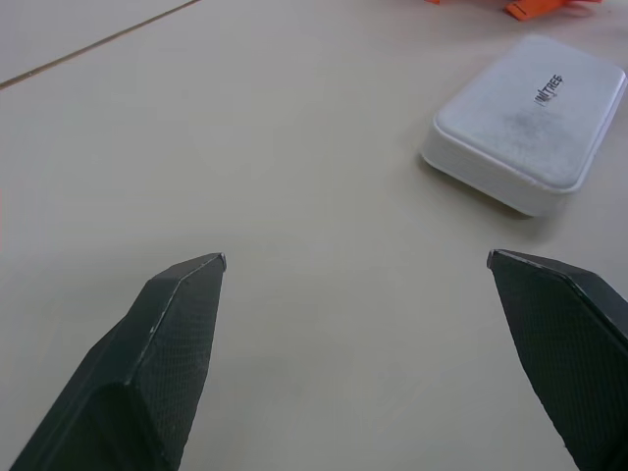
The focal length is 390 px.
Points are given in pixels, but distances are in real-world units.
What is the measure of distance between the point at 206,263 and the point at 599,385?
3.11 inches

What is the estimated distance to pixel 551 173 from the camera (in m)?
0.188

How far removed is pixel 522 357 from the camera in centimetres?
8.4

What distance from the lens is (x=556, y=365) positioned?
0.073 meters

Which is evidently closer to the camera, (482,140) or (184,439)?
(184,439)

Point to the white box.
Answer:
(529, 123)

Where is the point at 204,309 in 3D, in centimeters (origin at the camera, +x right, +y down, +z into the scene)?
(-2.4, 1.6, 8.4)

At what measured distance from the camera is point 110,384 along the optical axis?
5.5cm

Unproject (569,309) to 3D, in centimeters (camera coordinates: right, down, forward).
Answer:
(4.7, 1.3, 7.0)

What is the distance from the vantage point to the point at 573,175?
0.189m

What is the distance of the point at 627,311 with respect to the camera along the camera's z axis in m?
0.064

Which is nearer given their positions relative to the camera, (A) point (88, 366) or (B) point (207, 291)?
(A) point (88, 366)

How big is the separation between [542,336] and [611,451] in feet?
0.070

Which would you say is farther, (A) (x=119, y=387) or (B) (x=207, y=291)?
(B) (x=207, y=291)

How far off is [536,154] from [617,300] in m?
0.154

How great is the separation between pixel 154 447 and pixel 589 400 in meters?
0.072

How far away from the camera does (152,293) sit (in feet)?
0.235

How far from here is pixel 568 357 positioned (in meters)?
0.070
